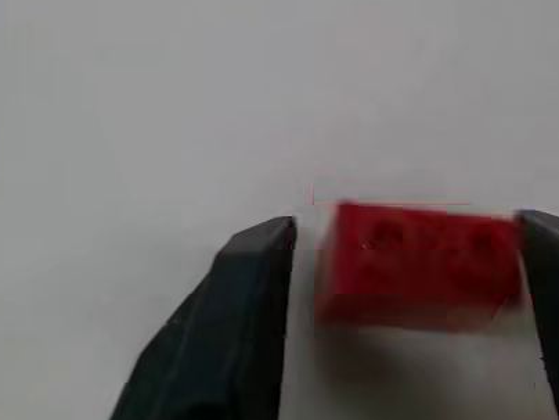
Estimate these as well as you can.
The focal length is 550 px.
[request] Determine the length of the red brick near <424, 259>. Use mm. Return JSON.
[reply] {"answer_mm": 34}
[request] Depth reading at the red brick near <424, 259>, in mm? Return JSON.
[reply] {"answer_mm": 94}
